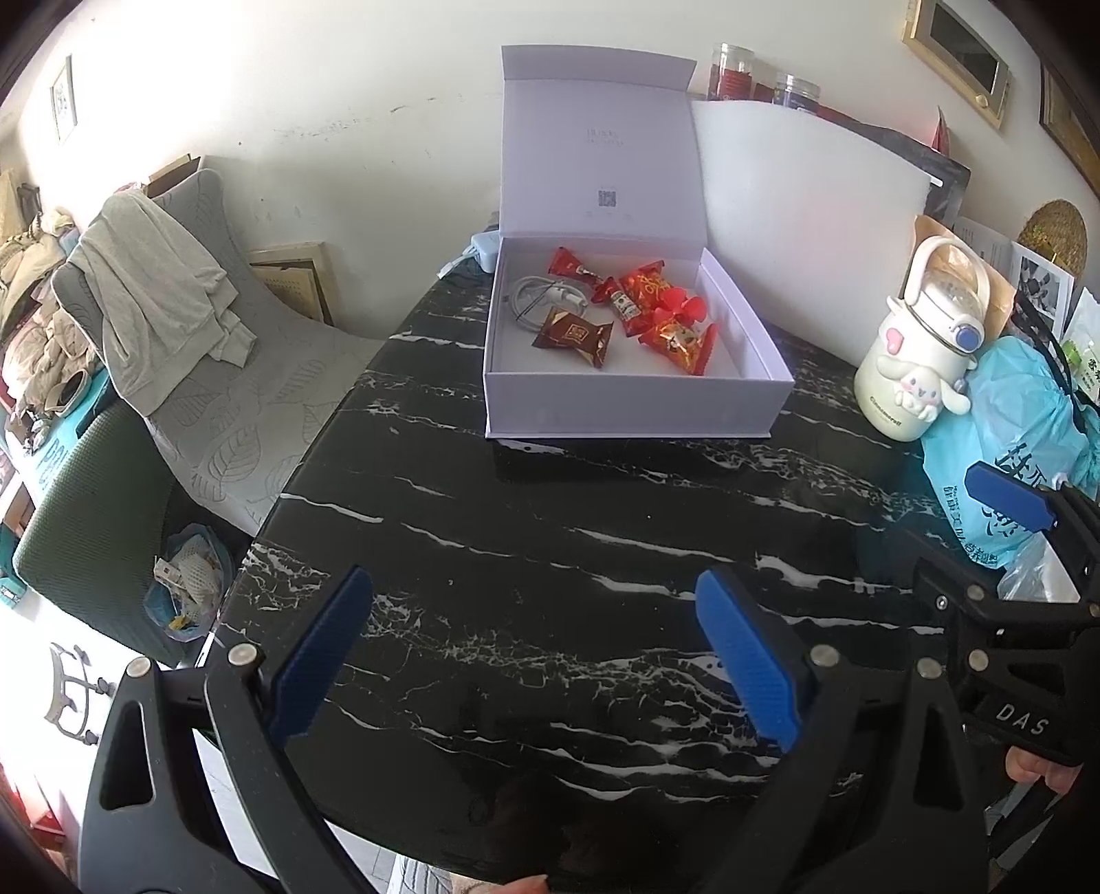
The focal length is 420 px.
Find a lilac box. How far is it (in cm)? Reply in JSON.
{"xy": [630, 386], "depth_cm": 26.4}
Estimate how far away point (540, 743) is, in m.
0.174
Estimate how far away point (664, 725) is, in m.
0.177
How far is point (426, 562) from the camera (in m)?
0.240
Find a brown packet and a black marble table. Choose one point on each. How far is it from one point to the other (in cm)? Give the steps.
Brown packet: pixel (575, 338), depth ≈ 34.6 cm
Black marble table: pixel (551, 551), depth ≈ 24.6 cm
Difference in the image plane ≈ 15.4 cm
Depth difference = 34.6 - 24.6 = 10.0 cm
Distance = √(difference in the image plane² + depth difference²) = √(15.4² + 10.0²) = 18.4 cm
